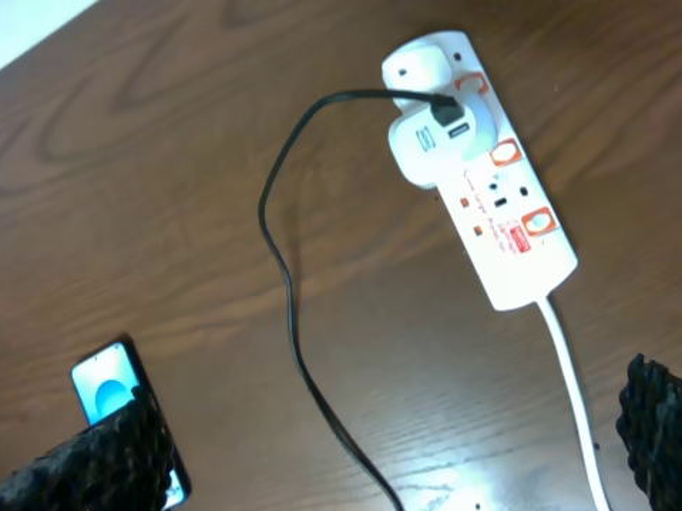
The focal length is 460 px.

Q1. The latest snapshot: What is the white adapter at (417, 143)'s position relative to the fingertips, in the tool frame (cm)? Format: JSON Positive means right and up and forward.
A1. {"right_cm": 2.5, "up_cm": 1.2, "forward_cm": 23.3}

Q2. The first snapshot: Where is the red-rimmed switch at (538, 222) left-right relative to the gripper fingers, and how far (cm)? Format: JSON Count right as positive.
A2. {"right_cm": 10.9}

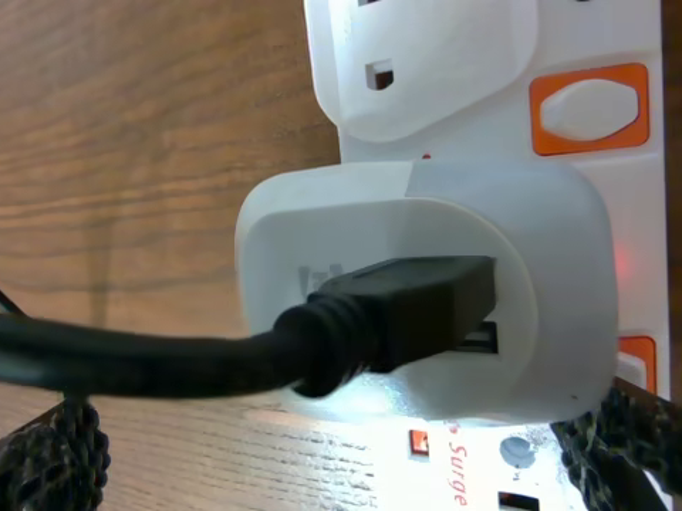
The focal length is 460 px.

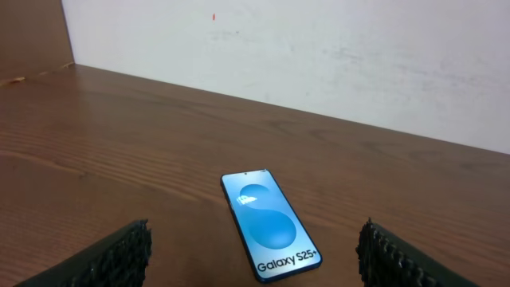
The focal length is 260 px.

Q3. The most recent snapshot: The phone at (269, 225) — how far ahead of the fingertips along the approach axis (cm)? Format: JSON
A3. {"value_cm": 15.8}

